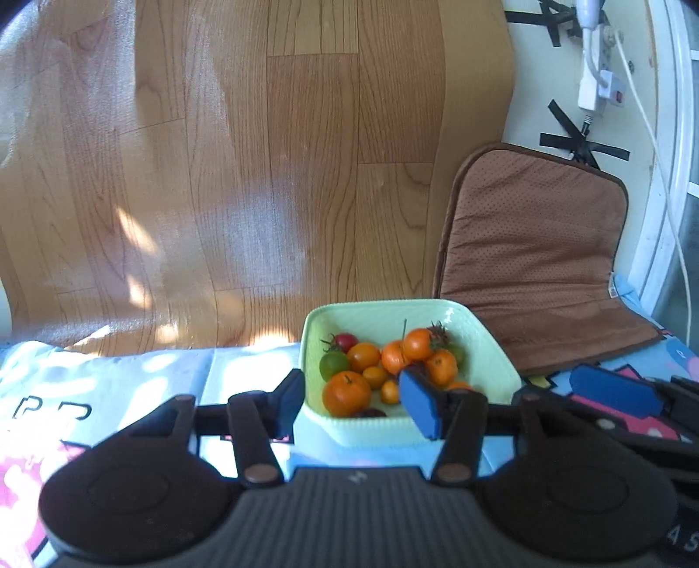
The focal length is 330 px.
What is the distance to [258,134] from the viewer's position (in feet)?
0.929

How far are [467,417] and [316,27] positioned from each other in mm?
343

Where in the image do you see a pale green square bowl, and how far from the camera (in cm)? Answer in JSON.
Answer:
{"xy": [489, 344], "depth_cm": 28.3}

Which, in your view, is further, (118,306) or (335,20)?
(118,306)

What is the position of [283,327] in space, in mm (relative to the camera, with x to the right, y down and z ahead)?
(-92, 33, 395)

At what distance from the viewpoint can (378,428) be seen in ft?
0.678

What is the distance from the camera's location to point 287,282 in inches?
15.41

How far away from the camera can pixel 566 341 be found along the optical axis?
344 millimetres

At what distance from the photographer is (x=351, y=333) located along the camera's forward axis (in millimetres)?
354

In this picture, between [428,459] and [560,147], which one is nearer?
[428,459]

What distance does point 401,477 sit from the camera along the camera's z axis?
5.8cm

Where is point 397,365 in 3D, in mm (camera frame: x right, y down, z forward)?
(37, 61, 298)

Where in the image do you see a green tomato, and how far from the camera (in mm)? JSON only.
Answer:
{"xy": [333, 365], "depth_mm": 289}

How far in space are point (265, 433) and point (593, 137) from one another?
553mm

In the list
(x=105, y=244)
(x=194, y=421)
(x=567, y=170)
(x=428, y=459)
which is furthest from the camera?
(x=567, y=170)

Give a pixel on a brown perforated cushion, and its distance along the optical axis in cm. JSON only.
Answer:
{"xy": [537, 258], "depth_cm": 41.8}

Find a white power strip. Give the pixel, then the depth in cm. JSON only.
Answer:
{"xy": [593, 84], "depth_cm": 27.3}

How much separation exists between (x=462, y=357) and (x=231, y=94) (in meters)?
0.353

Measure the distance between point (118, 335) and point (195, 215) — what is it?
0.203 meters

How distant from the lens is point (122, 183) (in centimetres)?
28.1

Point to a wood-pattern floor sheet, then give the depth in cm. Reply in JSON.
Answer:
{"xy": [261, 153], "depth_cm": 29.4}

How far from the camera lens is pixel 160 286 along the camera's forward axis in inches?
14.16
